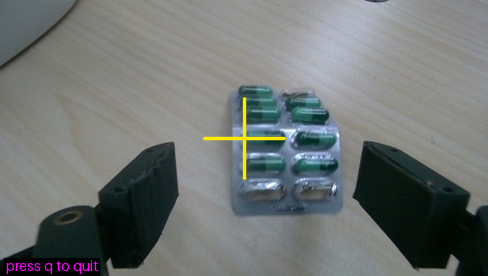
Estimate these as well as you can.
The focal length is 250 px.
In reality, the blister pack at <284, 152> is 5.8 cm wide.
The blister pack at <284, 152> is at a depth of 13.0 cm.
